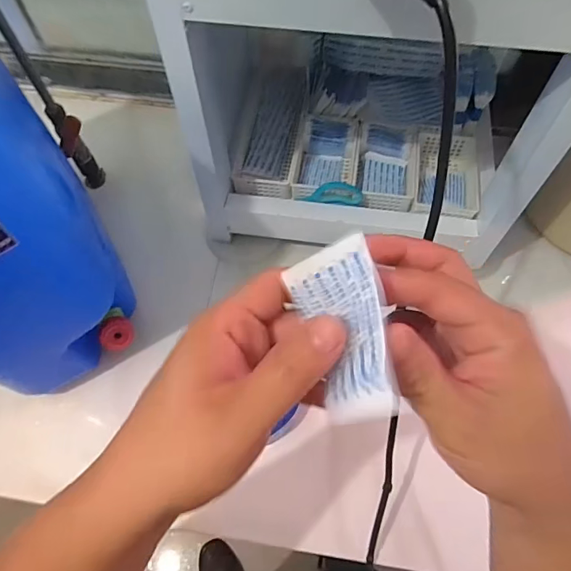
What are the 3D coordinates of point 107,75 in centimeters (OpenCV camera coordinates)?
(-30.5, -36.0, 76.1)

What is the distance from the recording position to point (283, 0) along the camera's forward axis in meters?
0.331

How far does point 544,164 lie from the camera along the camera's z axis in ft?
1.334

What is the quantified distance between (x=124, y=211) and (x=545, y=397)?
627 mm

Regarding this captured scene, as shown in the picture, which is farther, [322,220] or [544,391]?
[322,220]

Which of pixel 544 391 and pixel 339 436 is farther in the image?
pixel 339 436

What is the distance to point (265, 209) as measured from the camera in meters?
0.535

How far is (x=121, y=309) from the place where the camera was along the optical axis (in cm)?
52.8

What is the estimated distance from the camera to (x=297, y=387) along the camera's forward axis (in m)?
0.192

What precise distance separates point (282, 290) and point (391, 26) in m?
0.229

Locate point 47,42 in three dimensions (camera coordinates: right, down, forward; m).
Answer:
(-0.367, -0.373, 0.683)

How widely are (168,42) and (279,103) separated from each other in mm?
309

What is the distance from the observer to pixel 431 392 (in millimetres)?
199

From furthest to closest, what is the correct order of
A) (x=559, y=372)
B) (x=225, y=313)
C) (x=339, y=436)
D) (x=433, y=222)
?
1. (x=559, y=372)
2. (x=339, y=436)
3. (x=433, y=222)
4. (x=225, y=313)

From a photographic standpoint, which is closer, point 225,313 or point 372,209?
point 225,313

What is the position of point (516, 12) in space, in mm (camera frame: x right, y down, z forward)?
(157, -186, 302)

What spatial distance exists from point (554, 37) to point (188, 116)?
30.2 cm

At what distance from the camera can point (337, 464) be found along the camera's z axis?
48.6 centimetres

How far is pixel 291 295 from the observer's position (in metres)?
0.227

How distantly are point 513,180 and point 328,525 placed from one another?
398mm

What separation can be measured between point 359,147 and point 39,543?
0.523 meters

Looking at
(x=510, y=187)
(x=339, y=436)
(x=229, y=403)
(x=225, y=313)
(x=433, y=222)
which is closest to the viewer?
(x=229, y=403)

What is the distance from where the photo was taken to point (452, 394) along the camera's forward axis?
0.652 ft
